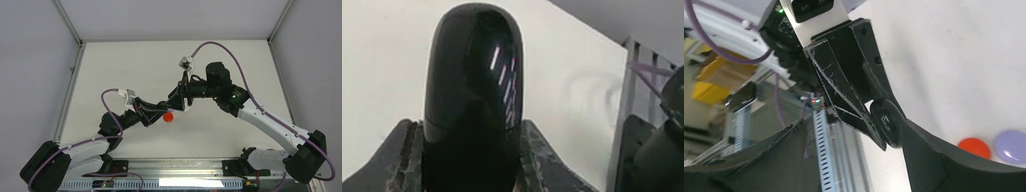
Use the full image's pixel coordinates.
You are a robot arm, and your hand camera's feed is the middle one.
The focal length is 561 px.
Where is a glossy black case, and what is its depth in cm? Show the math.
Position in the image: (472, 108)
Edges: (425, 109), (522, 113)
Size in pixels = √((522 − 425)² + (113 − 109)²) = 97 px
Actual size ≈ 2.0 cm
Depth = focal length × actual size ÷ size in pixels = 561 × 2.0 ÷ 97 = 11.6 cm
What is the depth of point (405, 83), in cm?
48.1
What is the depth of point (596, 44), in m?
0.717
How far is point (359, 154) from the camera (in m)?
0.396
